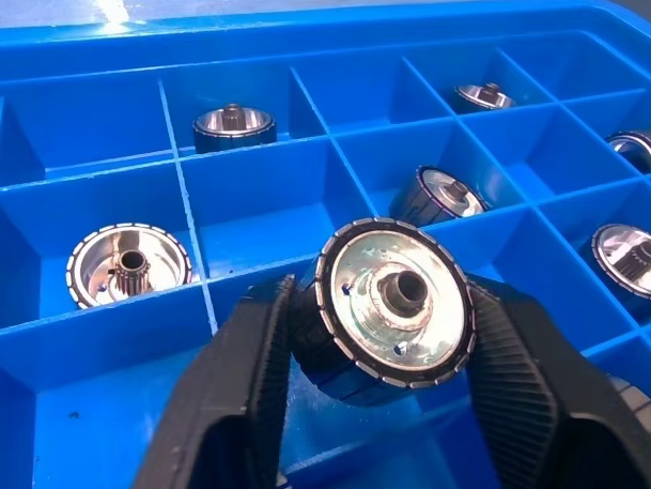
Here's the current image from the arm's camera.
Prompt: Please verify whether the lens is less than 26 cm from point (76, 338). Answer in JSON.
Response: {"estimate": true}

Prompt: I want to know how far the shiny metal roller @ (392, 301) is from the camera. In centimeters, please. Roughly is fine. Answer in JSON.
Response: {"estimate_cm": 8}

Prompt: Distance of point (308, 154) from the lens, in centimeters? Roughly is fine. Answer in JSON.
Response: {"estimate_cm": 16}

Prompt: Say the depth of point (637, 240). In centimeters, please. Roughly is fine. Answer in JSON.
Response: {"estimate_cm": 15}

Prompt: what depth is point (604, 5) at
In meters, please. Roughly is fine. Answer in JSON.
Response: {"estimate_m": 0.20}

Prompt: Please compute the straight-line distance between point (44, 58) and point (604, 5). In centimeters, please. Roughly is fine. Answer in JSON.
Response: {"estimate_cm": 24}

